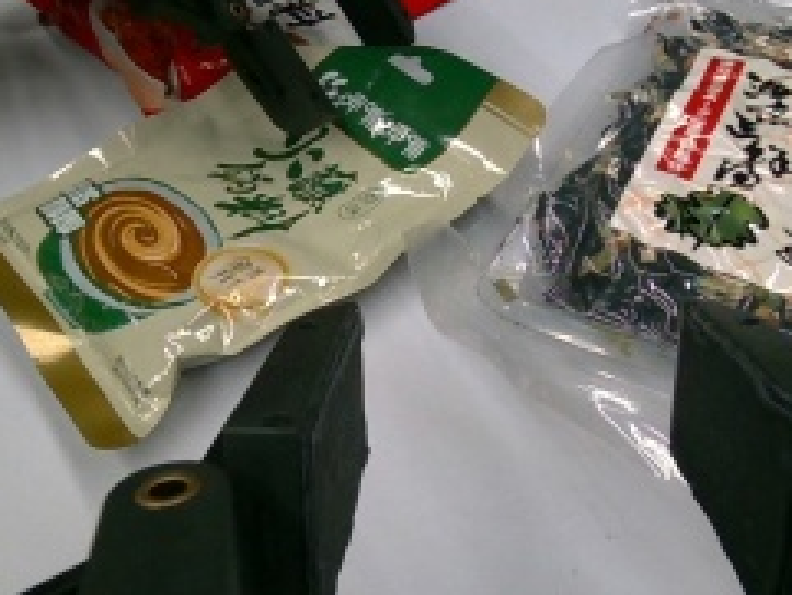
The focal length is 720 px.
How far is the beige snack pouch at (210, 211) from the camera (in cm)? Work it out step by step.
True size ~ 17.5 cm
Edges: (23, 337), (446, 53)
Size in the image = sqrt((446 - 23)**2 + (337 - 53)**2) = 509 px
Depth = focal length * true size / size in the image = 720 * 17.5 / 509 = 24.8 cm
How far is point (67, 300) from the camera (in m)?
0.23
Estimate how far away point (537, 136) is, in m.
0.26
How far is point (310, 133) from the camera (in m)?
0.26
